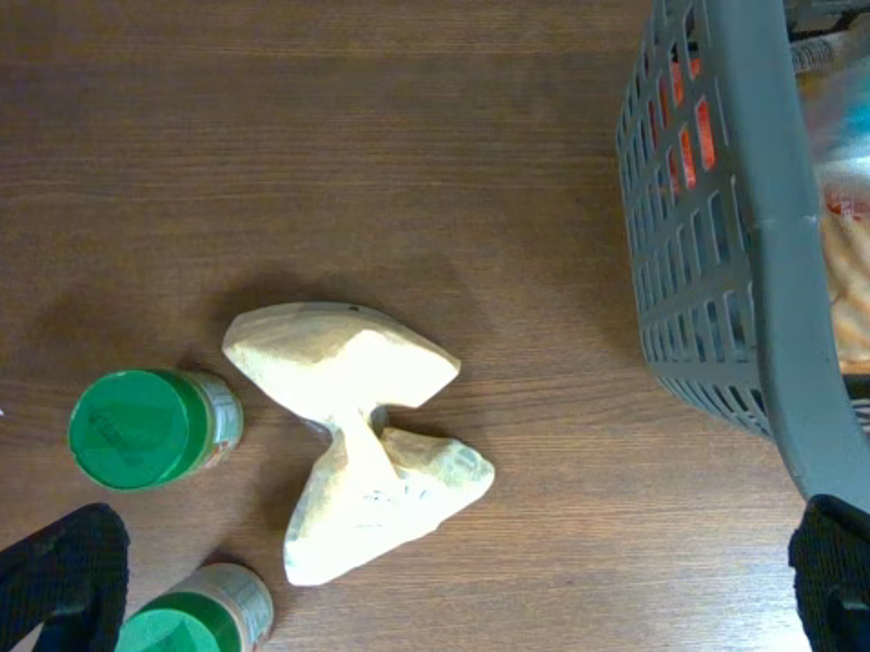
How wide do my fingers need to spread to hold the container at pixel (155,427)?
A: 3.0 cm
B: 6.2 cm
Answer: B
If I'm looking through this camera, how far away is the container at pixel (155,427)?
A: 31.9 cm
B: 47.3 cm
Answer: A
